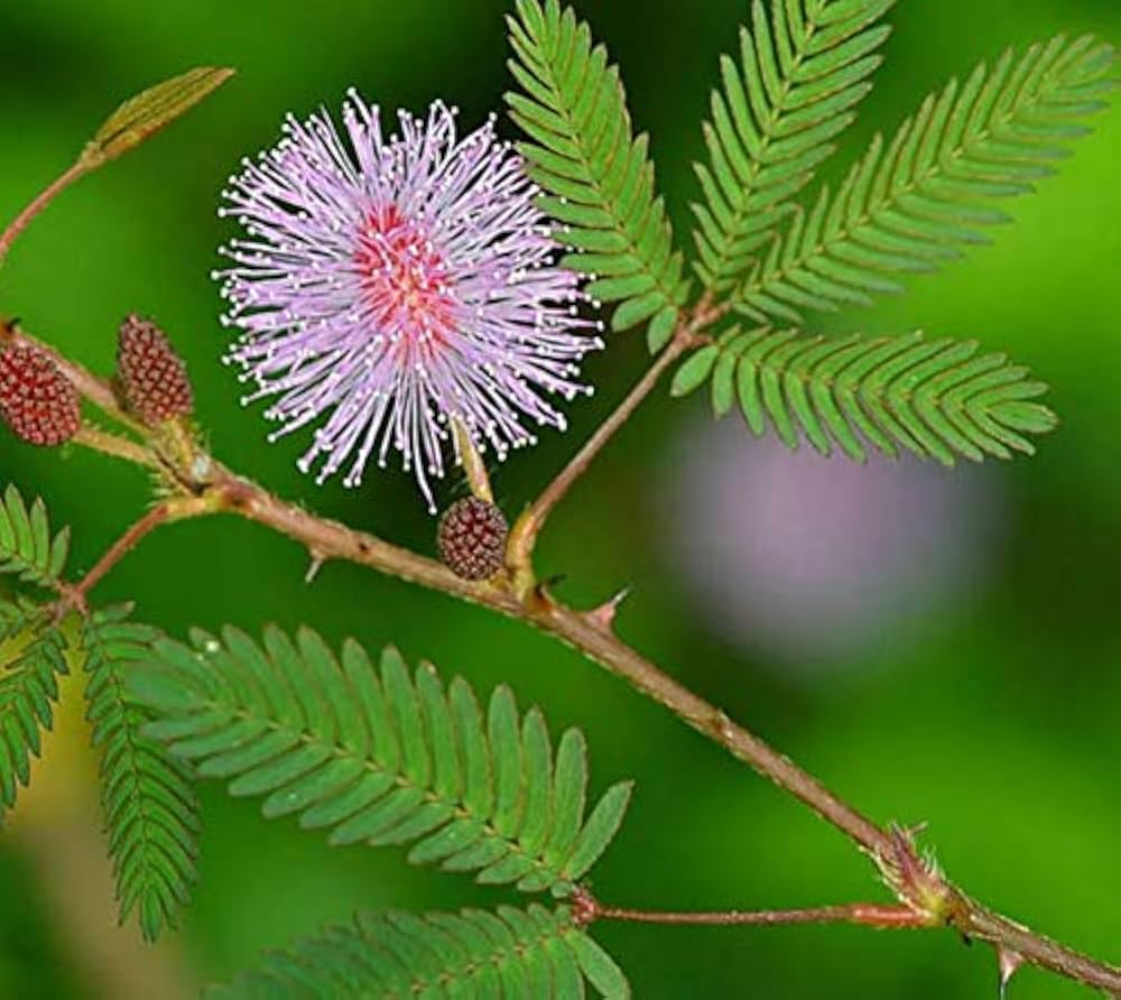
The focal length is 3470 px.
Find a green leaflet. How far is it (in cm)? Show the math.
Position in the image: (381, 756)
Edge pixels: (136, 672), (613, 833)
Apparent size = √((613 − 136)² + (833 − 672)²) = 503 px
Physical size ≈ 2.6 cm
Distance = focal length × physical size ÷ apparent size = 3470 × 2.6 ÷ 503 = 17.9 cm
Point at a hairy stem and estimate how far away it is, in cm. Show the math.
Position in the image: (760, 917)
Edge pixels: (575, 910), (928, 924)
Apparent size = √((928 − 575)² + (924 − 910)²) = 353 px
Physical size ≈ 1.9 cm
Distance = focal length × physical size ÷ apparent size = 3470 × 1.9 ÷ 353 = 18.7 cm
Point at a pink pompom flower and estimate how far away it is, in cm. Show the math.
Position in the image: (400, 293)
Edge pixels: (279, 141), (518, 444)
Apparent size = √((518 − 279)² + (444 − 141)²) = 386 px
Physical size ≈ 2.2 cm
Distance = focal length × physical size ÷ apparent size = 3470 × 2.2 ÷ 386 = 19.8 cm
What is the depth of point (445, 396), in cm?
19.7
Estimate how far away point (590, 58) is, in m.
0.188
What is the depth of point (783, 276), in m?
0.197
